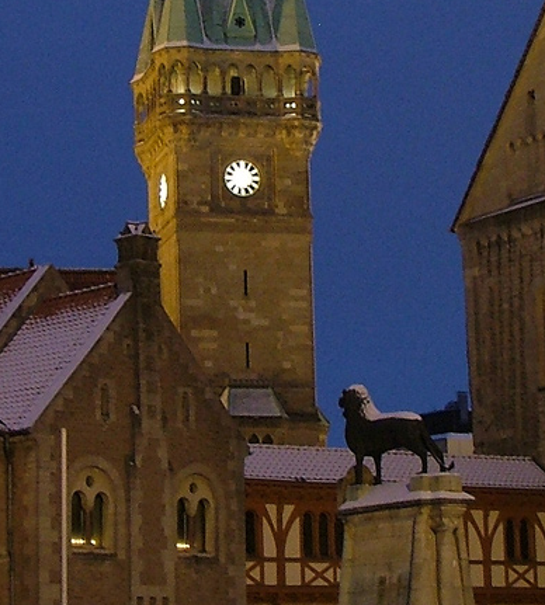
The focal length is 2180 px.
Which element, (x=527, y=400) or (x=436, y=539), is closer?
(x=436, y=539)

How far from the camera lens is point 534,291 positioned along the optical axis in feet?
220

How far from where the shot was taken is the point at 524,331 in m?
67.4

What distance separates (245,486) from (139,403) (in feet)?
19.3

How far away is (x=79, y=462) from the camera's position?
171ft

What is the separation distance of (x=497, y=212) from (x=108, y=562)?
21723mm

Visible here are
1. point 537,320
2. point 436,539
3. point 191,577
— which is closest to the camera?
point 436,539

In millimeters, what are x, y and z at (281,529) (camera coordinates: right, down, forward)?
(253, 6351, 60972)

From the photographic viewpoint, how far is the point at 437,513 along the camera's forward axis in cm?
3940

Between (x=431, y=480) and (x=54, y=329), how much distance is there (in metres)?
18.4

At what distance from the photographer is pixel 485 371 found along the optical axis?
226 feet

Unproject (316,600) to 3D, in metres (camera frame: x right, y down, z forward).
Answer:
(1.24, 8.35, 61.32)

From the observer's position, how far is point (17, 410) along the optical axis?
5240 cm

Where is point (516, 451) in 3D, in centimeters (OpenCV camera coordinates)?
(750, 458, 6744)

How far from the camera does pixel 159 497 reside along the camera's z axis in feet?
177

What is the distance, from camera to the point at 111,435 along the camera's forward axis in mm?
53150

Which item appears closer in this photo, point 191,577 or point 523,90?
point 191,577

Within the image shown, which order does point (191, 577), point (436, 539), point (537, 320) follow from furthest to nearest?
point (537, 320) > point (191, 577) > point (436, 539)

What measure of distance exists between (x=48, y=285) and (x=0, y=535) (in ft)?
33.6

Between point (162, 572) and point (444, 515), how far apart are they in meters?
15.6

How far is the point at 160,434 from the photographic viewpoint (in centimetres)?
5418

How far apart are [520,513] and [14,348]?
671 inches
